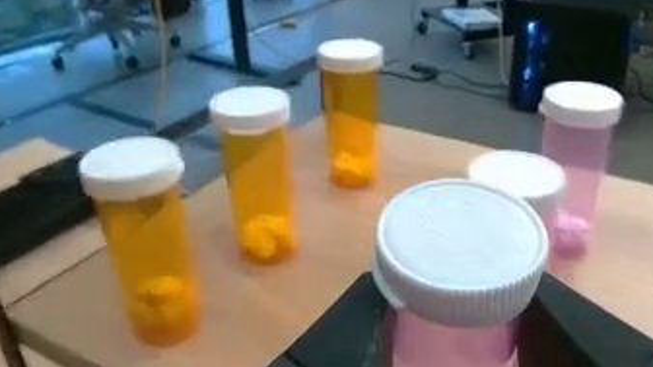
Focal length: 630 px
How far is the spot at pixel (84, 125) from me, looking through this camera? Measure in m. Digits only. 2.729
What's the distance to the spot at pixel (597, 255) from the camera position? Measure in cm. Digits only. 22.9
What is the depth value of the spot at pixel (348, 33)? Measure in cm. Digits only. 369.9
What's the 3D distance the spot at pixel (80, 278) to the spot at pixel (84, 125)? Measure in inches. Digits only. 104.8
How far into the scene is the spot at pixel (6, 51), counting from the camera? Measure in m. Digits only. 3.529
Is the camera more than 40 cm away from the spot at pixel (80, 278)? no
